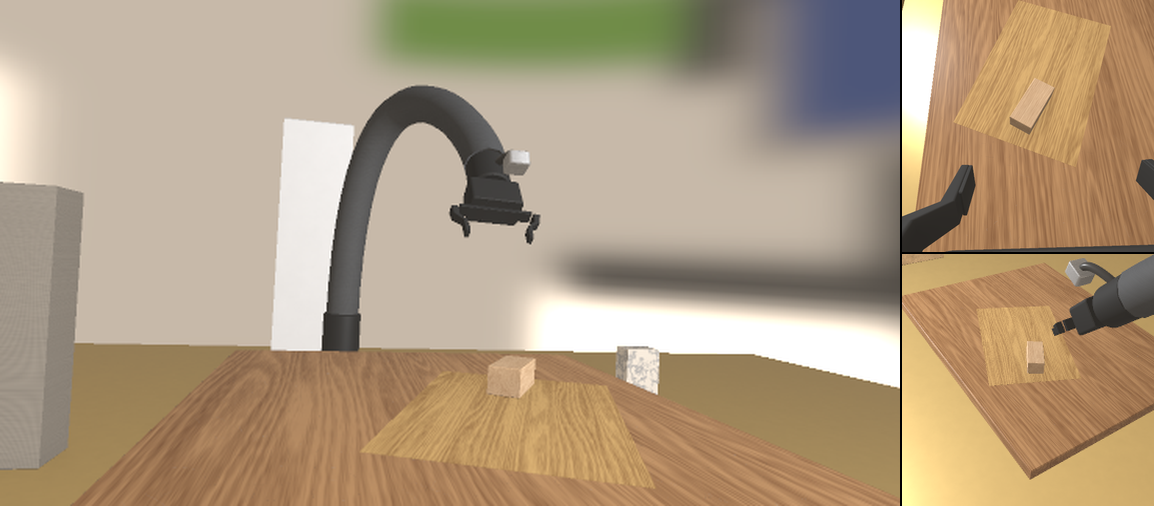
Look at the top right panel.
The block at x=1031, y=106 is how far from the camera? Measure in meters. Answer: It's 0.300 m away.
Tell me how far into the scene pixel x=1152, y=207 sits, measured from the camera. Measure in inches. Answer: Close to 11.6 in.
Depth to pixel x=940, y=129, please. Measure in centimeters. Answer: It's roughly 30.9 cm from the lens.
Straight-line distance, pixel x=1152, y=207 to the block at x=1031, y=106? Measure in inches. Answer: My estimate is 9.8 in.
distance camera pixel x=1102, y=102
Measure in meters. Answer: Roughly 0.354 m.
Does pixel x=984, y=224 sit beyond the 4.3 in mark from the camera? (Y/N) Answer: Y.
